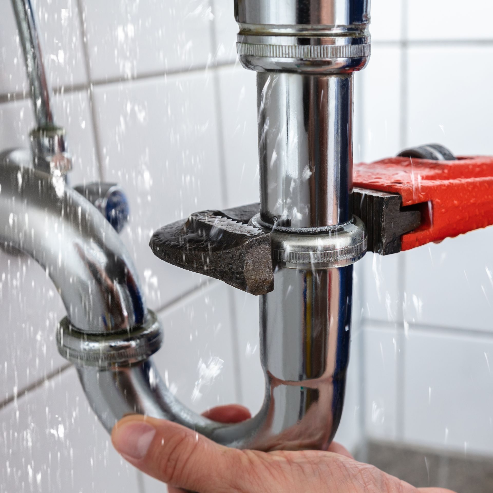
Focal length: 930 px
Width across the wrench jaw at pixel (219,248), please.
2.4 cm.
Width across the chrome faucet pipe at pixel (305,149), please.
3.2 cm.
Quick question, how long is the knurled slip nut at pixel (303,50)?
4.3 cm.
